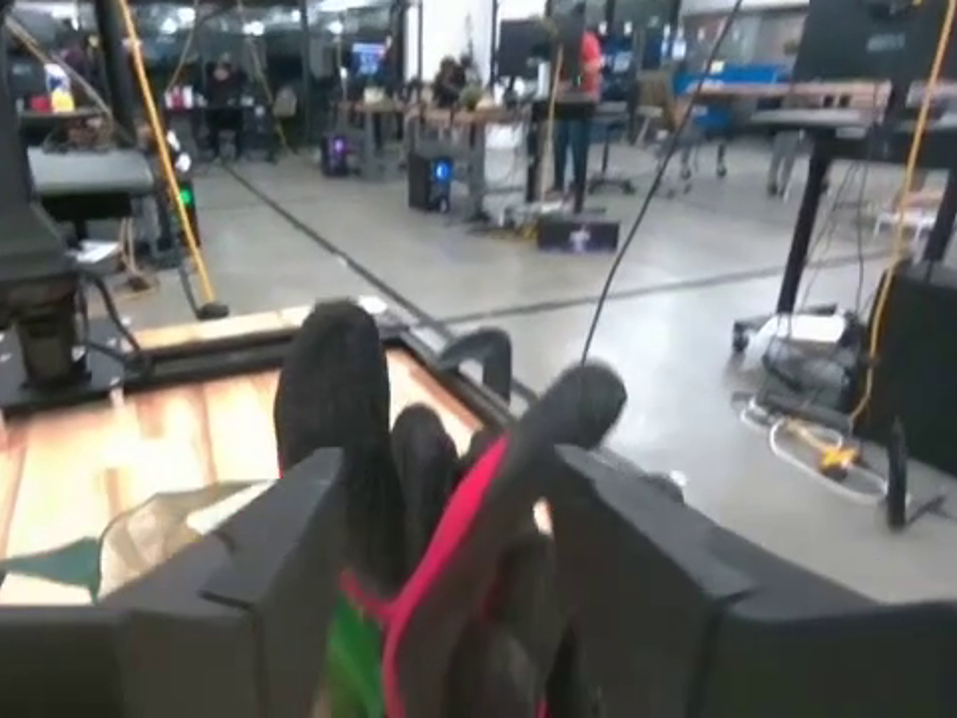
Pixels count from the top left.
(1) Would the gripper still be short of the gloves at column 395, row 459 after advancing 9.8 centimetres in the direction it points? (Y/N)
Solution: N
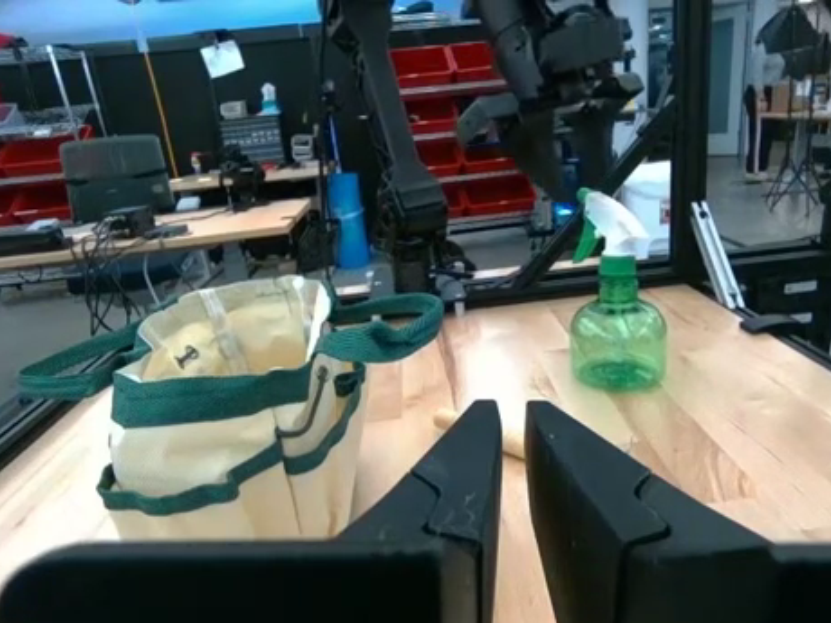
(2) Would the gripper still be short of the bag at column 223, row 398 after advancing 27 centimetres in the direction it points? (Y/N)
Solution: N
